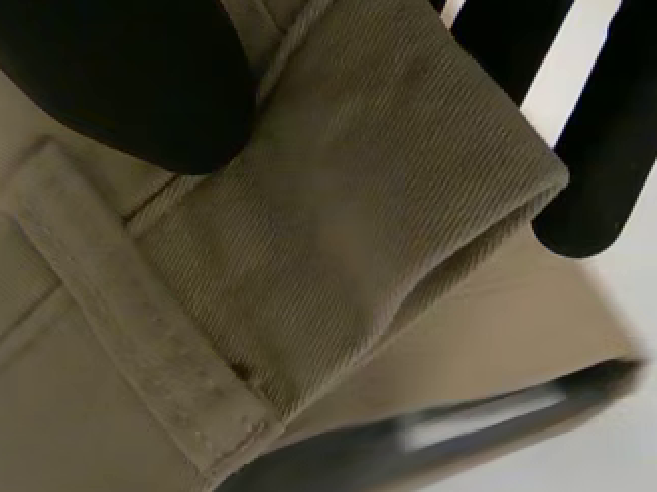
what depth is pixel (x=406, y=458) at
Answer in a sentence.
The photo places pixel (x=406, y=458) at a depth of 23.8 cm.
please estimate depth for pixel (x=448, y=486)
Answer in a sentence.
Pixel (x=448, y=486) lies at roughly 24.1 cm from the camera.
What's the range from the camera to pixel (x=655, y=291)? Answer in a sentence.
Pixel (x=655, y=291) sits 35.9 cm from the camera.
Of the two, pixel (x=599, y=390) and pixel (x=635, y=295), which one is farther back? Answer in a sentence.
Ranking pixel (x=599, y=390) and pixel (x=635, y=295) by depth, the farther comes out as pixel (x=635, y=295).
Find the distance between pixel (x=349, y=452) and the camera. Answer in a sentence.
In camera coordinates, pixel (x=349, y=452) has a depth of 22.9 cm.
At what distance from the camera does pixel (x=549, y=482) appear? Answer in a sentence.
Pixel (x=549, y=482) appears at a camera distance of 26.2 cm.
